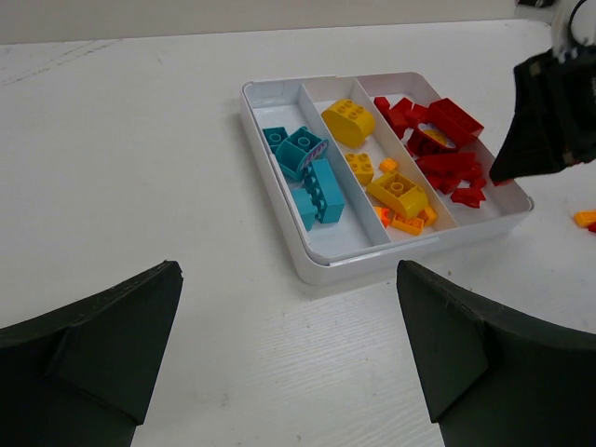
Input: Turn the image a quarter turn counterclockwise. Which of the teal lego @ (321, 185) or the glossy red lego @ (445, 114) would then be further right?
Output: The teal lego.
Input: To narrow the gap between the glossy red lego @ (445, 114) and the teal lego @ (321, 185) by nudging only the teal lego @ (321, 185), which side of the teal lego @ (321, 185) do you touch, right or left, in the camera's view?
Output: Left.
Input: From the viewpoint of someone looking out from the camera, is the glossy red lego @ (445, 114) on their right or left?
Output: Right.
